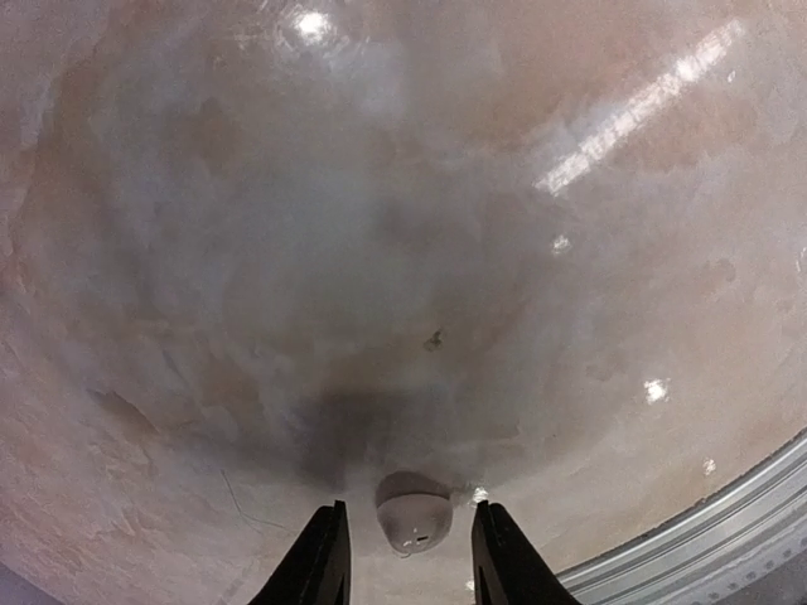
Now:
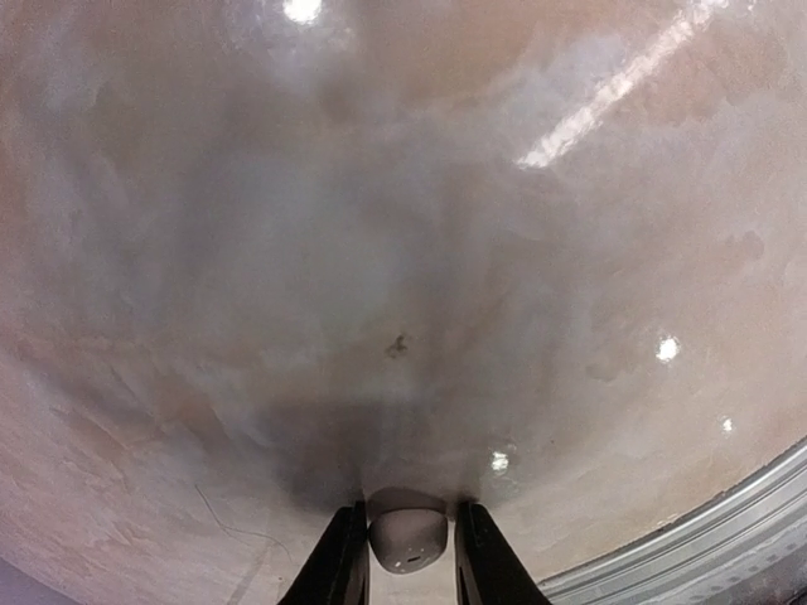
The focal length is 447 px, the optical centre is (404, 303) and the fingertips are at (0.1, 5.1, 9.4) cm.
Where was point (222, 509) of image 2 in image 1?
[242, 496]
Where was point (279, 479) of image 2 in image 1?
[303, 465]
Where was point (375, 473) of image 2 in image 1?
[392, 459]
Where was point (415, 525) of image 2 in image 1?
[423, 509]
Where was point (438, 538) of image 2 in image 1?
[443, 522]
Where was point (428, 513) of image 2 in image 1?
[435, 499]
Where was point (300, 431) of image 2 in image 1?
[333, 417]
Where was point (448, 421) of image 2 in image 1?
[465, 412]
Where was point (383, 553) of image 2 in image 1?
[394, 532]
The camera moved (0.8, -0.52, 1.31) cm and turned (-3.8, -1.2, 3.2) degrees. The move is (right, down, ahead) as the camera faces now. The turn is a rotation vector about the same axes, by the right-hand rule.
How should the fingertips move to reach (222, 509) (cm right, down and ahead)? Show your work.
In image 1: (242, 496)
Lens distortion: too large to triangulate
Depth ≈ 10.0 cm
Right of the camera ≈ -4.7 cm
Down from the camera ≈ 5.3 cm
Offset = (right, down, depth) − fingertips = (-4.7, 5.3, 10.0) − (0.1, 5.1, 9.4) = (-4.8, 0.2, 0.6) cm
Between the fingers? maybe
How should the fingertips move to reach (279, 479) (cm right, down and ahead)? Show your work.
In image 1: (303, 465)
Lens distortion: too large to triangulate
Depth ≈ 8.9 cm
Right of the camera ≈ -2.7 cm
Down from the camera ≈ 3.8 cm
Offset = (right, down, depth) − fingertips = (-2.7, 3.8, 8.9) − (0.1, 5.1, 9.4) = (-2.8, -1.3, -0.5) cm
Between the fingers? maybe
